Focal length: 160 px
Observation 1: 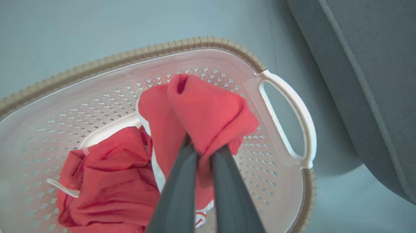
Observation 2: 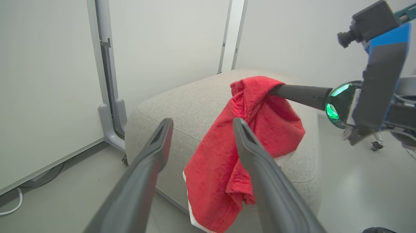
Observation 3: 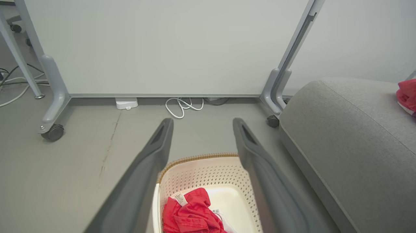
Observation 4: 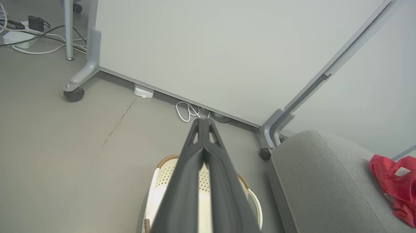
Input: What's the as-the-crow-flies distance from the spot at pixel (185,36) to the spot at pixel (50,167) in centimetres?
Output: 61.9 cm
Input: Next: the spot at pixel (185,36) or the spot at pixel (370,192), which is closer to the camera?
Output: the spot at pixel (370,192)
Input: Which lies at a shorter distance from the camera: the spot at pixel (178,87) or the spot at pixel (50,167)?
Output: the spot at pixel (50,167)
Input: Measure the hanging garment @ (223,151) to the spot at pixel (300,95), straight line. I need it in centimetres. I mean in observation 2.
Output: 11.8 cm
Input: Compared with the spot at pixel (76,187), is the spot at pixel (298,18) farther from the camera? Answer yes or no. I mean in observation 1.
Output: yes
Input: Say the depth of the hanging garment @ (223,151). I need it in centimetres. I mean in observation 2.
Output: 21.9 cm
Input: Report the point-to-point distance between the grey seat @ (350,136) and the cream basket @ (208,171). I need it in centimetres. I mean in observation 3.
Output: 39.2 cm
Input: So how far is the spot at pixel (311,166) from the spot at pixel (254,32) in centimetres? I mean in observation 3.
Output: 54.7 cm
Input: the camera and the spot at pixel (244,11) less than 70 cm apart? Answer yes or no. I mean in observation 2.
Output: no
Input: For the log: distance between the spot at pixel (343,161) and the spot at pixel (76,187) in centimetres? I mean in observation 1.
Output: 50.3 cm
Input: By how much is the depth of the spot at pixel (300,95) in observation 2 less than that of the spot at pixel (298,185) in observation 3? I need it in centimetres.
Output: 40.6 cm
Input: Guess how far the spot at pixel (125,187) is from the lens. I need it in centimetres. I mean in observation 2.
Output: 6.1 cm
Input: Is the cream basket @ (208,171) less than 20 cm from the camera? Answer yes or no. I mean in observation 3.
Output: no
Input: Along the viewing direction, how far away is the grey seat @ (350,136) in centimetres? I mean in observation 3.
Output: 40.1 cm
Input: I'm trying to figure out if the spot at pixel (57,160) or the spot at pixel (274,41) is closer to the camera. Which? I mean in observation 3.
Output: the spot at pixel (57,160)
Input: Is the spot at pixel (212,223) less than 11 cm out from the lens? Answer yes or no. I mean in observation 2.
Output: no
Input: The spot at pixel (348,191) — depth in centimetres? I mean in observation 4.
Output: 42.2 cm
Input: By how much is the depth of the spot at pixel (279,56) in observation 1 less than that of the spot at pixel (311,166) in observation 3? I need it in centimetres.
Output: 12.5 cm
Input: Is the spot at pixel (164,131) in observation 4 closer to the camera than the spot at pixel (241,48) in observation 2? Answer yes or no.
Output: yes
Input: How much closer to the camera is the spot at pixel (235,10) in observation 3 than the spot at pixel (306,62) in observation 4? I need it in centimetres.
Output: 13.9 cm
